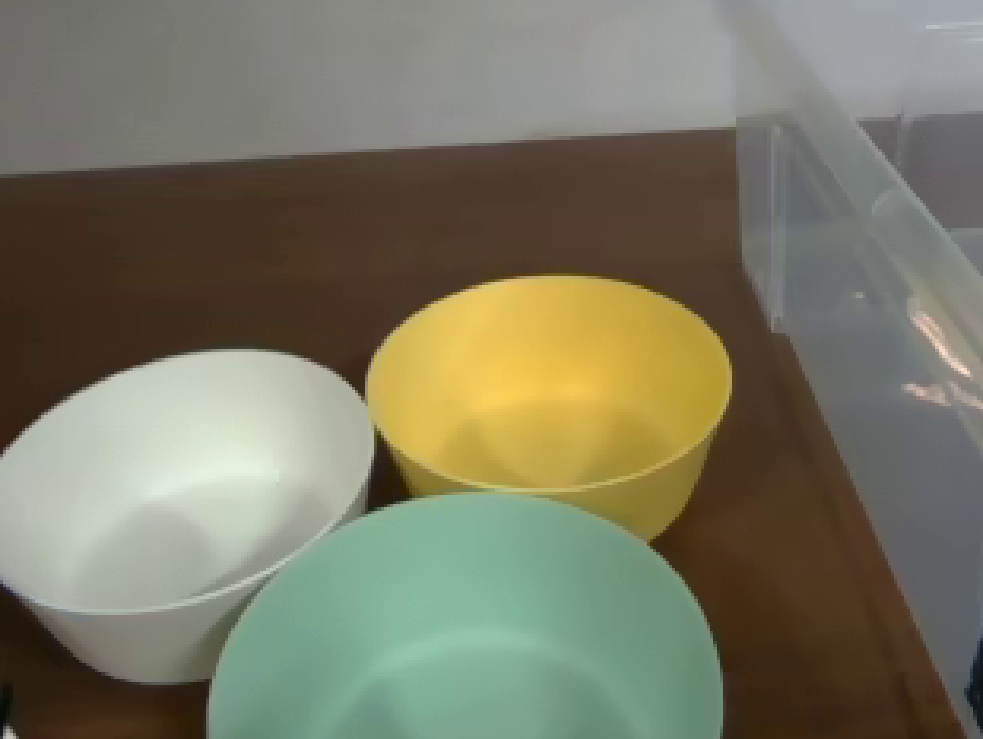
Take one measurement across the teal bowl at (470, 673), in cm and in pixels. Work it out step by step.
Physical size: about 11.9 cm
Edges: (217, 670), (718, 670)
Apparent size = 718 - 217 = 501 px
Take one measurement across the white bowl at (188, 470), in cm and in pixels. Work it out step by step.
Physical size: about 11.5 cm
Edges: (49, 628), (294, 357)
Apparent size = sqrt((294 - 49)^2 + (628 - 357)^2) = 365 px
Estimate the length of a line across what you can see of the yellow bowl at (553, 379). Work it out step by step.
Physical size: about 11.7 cm
Edges: (374, 359), (713, 425)
Apparent size = sqrt((713 - 374)^2 + (425 - 359)^2) = 345 px
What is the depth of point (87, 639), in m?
0.28
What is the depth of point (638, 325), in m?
0.38
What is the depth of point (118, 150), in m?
0.62
